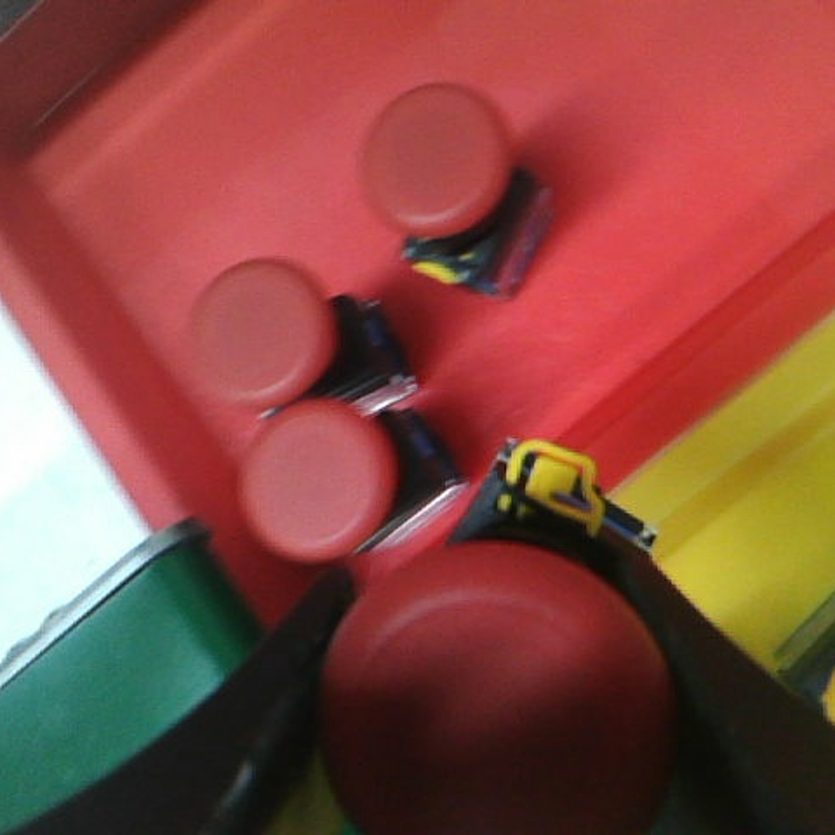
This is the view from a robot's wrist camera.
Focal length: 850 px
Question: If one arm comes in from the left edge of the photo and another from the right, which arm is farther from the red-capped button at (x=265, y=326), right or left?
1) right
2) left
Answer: 1

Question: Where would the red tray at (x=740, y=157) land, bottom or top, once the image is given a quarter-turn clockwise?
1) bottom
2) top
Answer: 1

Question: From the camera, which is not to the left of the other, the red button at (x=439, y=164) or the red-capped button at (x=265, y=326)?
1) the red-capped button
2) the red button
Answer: 2

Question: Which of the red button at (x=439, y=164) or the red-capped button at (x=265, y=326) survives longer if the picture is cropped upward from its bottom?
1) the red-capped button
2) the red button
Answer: 2

